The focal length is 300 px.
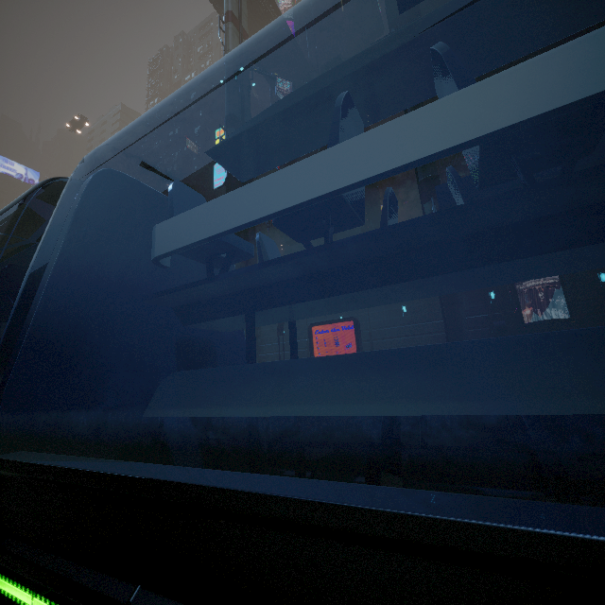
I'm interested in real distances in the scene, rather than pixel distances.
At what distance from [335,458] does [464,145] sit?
338 centimetres

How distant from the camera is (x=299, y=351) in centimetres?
2842

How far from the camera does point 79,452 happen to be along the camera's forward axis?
7.99 ft

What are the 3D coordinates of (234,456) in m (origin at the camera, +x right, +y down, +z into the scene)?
(-0.87, 1.99, 3.91)

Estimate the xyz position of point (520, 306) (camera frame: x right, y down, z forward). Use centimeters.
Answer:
(1471, 29, 2042)

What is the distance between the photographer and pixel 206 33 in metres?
72.2

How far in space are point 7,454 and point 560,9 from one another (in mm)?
4928

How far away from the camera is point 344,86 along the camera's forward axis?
2.60 meters

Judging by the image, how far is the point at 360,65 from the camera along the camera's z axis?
8.04 ft

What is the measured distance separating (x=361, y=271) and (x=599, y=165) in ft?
3.94

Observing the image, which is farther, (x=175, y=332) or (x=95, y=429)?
(x=175, y=332)

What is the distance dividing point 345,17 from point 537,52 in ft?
120

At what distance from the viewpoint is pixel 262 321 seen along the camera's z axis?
2977mm

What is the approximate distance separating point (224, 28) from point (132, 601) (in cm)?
2875

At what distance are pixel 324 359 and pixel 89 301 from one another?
8.13 ft

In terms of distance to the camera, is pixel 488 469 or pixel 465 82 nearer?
pixel 465 82

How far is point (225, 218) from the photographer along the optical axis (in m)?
1.72

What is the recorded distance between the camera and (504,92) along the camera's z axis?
1.12 metres

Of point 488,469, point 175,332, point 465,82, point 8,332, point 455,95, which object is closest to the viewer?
point 455,95

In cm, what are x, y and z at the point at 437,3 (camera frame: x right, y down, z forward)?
(1346, -2989, 3022)

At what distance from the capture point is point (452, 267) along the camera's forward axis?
72.5 inches

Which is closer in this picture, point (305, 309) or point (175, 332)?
point (305, 309)

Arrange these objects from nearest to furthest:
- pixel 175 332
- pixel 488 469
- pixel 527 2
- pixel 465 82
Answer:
pixel 465 82
pixel 527 2
pixel 488 469
pixel 175 332
